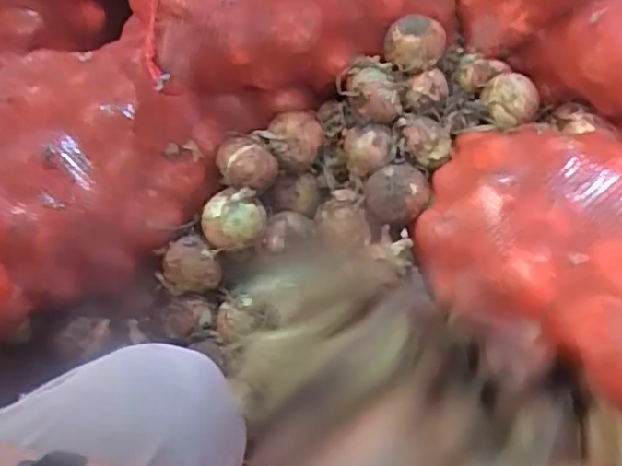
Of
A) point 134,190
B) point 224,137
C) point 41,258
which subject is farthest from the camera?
point 224,137

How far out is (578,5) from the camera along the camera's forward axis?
3.685ft

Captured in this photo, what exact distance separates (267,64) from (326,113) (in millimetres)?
123

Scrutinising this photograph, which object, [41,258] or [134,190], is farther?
[134,190]

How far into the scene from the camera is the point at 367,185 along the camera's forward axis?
92.4 cm

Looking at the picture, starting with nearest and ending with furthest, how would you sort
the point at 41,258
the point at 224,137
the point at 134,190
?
the point at 41,258
the point at 134,190
the point at 224,137

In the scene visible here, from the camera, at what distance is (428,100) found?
3.124 feet

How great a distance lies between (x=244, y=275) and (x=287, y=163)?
178 mm

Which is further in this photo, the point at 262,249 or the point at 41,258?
the point at 262,249

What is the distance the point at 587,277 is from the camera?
0.77 m

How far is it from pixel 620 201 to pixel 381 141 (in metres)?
0.33

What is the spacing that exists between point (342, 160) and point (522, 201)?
10.70 inches

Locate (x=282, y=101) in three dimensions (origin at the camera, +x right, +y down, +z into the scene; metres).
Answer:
(-0.046, -0.213, 1.043)

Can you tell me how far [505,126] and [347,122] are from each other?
0.774ft

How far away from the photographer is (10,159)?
34.64 inches

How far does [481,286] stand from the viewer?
2.795 feet

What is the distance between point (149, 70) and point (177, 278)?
0.31 metres

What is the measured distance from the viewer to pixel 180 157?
3.001 feet

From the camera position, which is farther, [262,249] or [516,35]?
[516,35]

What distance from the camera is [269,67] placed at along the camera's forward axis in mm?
946

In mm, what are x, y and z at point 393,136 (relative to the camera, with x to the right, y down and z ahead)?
(121, -142, 949)

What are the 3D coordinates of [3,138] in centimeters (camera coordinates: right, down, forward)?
(-43.0, -13.2, 89.4)

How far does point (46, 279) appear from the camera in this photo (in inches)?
31.91
